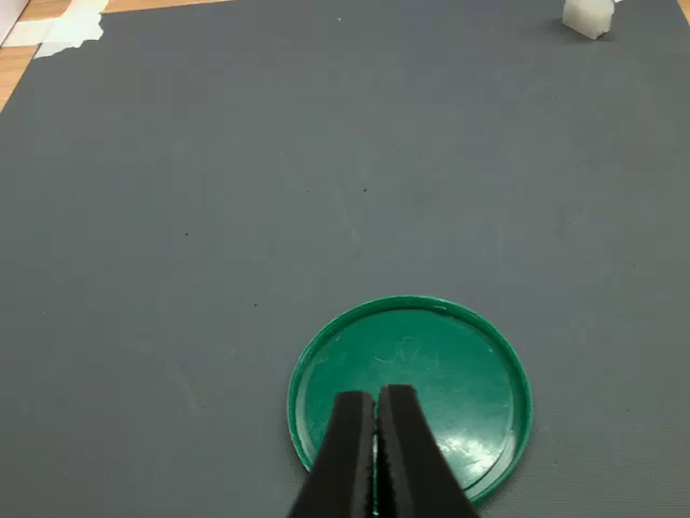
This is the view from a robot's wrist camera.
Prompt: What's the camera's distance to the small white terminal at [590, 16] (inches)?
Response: About 14.1 inches.

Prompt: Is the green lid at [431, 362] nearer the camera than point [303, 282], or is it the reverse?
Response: The green lid at [431, 362].

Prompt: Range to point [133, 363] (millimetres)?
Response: About 271 millimetres.

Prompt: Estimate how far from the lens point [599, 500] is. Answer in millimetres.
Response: About 212 millimetres.

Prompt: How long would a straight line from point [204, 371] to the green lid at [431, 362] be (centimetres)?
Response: About 9.1 centimetres.

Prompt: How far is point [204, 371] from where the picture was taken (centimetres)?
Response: About 26.3 centimetres.

